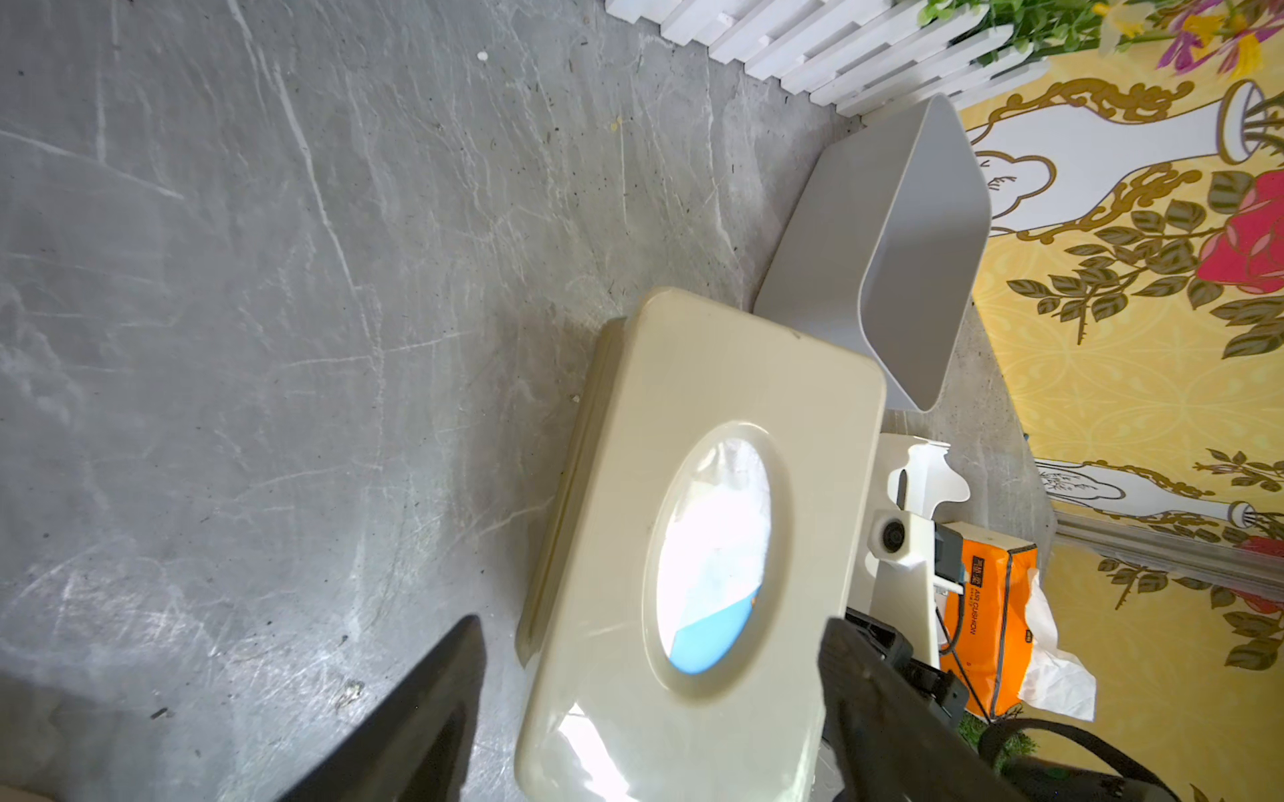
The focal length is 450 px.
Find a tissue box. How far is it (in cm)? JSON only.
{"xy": [996, 641], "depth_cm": 42.8}
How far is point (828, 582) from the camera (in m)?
0.185
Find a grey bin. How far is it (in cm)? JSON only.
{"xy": [898, 302], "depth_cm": 38.3}
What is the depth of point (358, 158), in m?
0.193
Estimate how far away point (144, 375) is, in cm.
16.0
